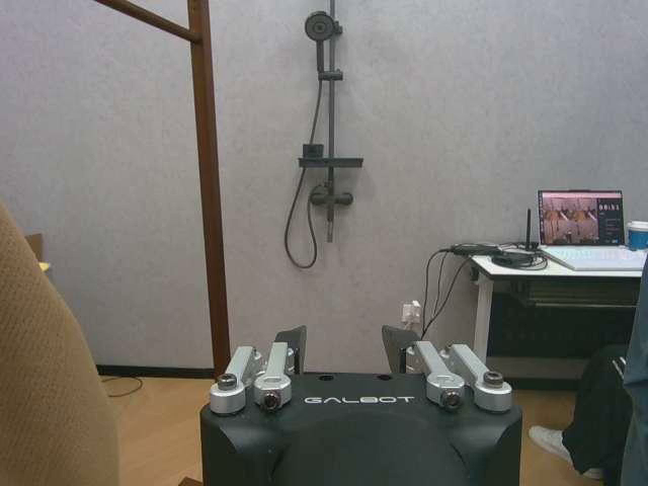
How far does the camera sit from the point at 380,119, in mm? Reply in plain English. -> The camera is separated from the point at 380,119 by 1772 mm.
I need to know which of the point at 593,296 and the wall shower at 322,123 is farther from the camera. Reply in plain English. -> Of the pair the point at 593,296 and the wall shower at 322,123, the one farther out is the wall shower at 322,123.
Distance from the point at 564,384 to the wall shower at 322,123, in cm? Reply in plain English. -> A string stretched from the wall shower at 322,123 to the point at 564,384 would measure 174.7 cm.
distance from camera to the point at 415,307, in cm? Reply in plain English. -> In camera coordinates, the point at 415,307 has a depth of 189.9 cm.
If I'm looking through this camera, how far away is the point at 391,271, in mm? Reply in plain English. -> The depth of the point at 391,271 is 1909 mm.
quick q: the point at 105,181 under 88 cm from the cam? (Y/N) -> N
